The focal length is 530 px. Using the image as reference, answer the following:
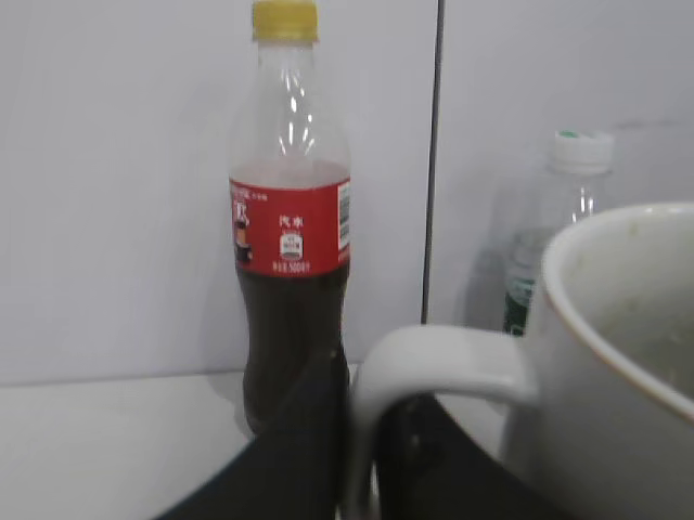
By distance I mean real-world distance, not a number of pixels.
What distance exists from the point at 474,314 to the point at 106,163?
264 millimetres

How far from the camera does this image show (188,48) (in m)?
0.304

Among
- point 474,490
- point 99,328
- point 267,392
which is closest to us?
point 474,490

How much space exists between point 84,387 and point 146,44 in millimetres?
224

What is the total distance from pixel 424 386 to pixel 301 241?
0.175m

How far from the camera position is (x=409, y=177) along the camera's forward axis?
34.6 centimetres

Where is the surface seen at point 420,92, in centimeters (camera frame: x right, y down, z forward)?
(4.5, -9.2, 32.9)

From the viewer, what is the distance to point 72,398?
1.142 ft

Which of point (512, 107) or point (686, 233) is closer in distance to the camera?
point (686, 233)

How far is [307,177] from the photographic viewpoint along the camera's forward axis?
252 millimetres

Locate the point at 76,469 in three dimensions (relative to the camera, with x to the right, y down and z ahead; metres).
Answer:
(-0.145, 0.123, 0.289)

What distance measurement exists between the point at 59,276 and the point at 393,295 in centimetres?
21.7

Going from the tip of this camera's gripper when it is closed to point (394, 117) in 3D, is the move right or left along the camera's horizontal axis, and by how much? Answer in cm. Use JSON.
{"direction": "right", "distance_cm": 2.6}

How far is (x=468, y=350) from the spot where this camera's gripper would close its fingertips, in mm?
43

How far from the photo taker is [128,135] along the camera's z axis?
1.033 feet

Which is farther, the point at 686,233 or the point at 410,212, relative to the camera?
the point at 410,212

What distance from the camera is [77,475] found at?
0.285 m

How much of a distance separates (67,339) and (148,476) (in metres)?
0.120

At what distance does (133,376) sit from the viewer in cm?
36.8

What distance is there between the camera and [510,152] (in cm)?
34.9

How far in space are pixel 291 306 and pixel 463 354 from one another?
0.188 m

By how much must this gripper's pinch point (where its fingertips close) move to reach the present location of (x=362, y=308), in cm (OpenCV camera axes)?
(0.8, 1.2, 25.4)

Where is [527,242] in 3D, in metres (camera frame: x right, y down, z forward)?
(0.102, 0.001, 0.303)

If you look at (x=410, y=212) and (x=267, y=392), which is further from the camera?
(x=410, y=212)

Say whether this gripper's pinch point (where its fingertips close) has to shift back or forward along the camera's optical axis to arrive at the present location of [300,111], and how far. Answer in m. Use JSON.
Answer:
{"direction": "forward", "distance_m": 0.136}

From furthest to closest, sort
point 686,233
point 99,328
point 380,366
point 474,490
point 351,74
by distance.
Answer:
point 99,328
point 351,74
point 686,233
point 380,366
point 474,490

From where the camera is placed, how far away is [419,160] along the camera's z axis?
0.344 m
